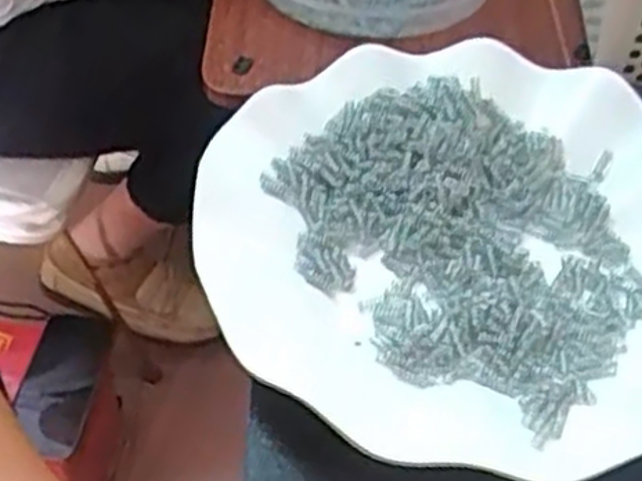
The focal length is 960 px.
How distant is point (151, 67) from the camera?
914 mm

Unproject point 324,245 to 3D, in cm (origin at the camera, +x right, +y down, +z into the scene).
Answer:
(0.1, 0.2, 32.8)

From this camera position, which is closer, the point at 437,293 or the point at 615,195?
the point at 437,293

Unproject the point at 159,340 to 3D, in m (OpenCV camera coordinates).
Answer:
(-0.193, 0.119, 1.139)

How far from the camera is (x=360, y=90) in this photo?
1.195ft

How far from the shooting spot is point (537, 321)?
310mm

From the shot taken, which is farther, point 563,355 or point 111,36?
point 111,36

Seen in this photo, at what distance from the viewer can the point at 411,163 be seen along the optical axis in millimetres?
340

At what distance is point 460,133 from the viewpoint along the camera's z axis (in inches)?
13.83

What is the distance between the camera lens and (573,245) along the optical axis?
1.109 feet

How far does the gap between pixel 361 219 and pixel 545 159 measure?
0.252ft

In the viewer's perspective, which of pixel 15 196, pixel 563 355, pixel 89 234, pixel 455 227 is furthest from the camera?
pixel 89 234

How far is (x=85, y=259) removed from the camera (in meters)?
1.086

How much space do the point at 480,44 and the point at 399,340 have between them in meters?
0.140

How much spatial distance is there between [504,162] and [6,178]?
0.670m

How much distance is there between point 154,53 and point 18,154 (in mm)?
167

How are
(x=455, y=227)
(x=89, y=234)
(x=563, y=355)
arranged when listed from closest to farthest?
(x=563, y=355), (x=455, y=227), (x=89, y=234)

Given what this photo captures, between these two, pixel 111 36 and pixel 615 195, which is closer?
pixel 615 195

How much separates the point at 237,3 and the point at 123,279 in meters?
0.460

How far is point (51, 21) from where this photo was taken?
2.898ft

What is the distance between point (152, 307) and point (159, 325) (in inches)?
0.91

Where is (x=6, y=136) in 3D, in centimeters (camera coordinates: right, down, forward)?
(-30.7, -10.2, 92.1)

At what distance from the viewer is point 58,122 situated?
0.923 m
